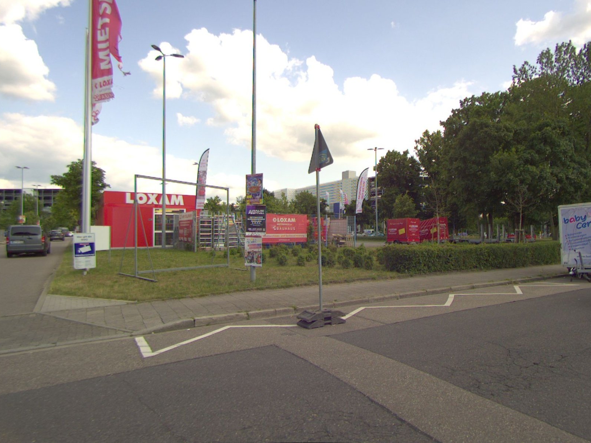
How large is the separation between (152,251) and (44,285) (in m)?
9.86

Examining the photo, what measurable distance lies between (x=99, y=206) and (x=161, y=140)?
6352mm

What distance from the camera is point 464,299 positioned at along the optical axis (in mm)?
7940

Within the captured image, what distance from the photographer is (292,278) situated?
398 inches

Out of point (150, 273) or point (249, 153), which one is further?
point (150, 273)

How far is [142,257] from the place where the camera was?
17030 mm

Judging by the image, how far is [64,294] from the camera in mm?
8543

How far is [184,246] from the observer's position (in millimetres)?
21926

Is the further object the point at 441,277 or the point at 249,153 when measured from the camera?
the point at 441,277

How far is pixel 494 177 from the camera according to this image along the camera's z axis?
28.3 metres

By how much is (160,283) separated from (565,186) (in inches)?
1193

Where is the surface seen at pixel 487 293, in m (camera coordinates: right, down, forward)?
(4.61, 1.67, 8.54)

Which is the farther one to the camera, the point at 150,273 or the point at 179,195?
the point at 179,195

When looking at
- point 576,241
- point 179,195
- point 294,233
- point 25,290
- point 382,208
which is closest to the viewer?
point 25,290

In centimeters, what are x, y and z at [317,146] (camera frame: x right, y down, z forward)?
(40, -130, 659)

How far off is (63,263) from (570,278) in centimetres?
1842

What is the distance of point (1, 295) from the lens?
859 centimetres

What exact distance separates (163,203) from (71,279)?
604 inches

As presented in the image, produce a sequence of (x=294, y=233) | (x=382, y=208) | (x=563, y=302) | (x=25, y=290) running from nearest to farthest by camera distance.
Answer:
(x=563, y=302), (x=25, y=290), (x=294, y=233), (x=382, y=208)

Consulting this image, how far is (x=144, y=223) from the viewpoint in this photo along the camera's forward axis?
24.4 metres

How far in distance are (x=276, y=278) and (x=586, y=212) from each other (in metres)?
10.6

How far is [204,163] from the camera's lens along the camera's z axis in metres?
20.1

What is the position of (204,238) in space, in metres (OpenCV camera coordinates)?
(-5.19, 0.94, 21.11)
